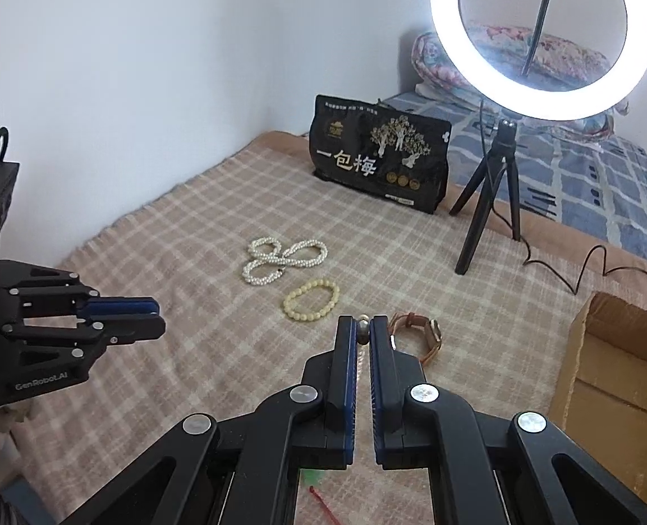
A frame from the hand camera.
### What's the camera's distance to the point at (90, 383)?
30.2 centimeters

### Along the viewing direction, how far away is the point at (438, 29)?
31.6 centimeters

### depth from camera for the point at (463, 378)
31.0 centimeters

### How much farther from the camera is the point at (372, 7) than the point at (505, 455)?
71.5 centimeters

